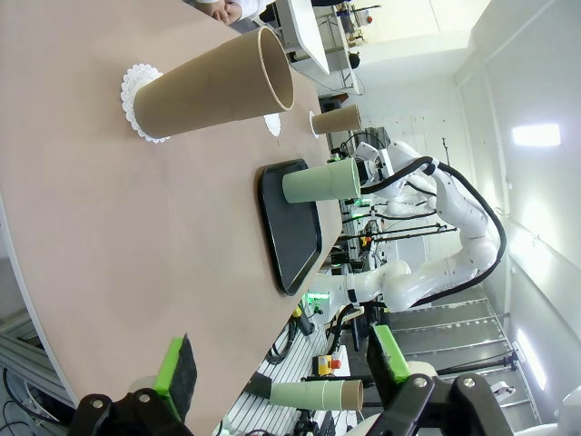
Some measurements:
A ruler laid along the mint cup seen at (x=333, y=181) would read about 16.3cm.
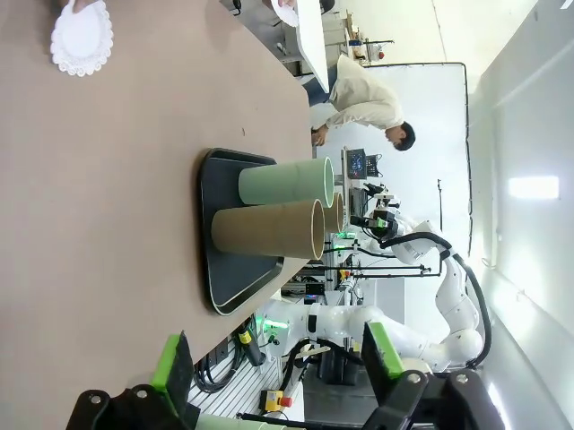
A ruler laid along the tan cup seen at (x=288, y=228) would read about 17.0cm.
